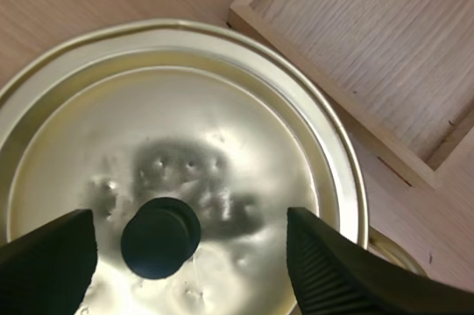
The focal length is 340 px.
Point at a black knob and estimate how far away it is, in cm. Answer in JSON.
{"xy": [161, 236], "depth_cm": 11.4}
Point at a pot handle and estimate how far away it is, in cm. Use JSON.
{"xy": [379, 241], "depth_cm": 14.6}
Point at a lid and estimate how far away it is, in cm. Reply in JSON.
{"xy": [134, 114], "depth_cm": 14.3}
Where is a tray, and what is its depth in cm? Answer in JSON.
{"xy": [387, 17], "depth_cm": 21.4}
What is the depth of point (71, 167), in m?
0.14
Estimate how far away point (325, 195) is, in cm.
14.7
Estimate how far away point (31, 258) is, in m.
0.09
